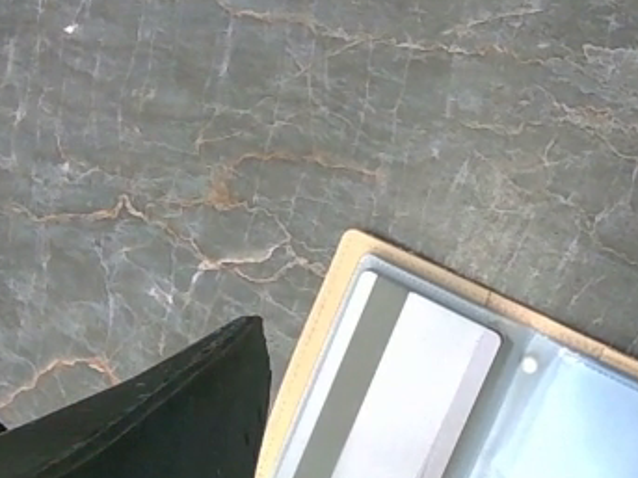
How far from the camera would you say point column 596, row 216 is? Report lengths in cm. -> about 25.3 cm
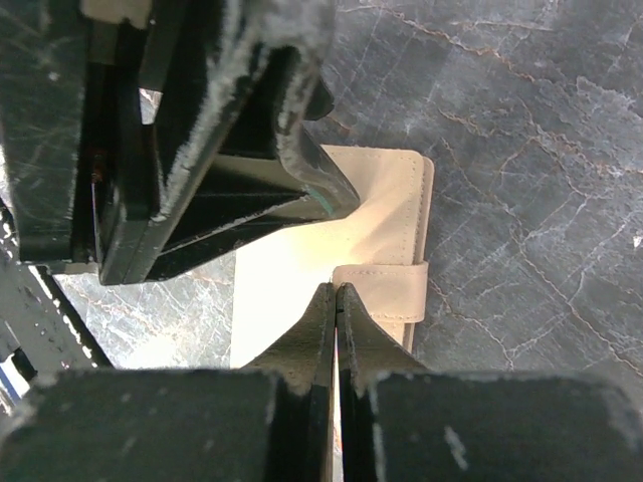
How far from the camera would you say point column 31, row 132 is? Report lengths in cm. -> about 6.5 cm
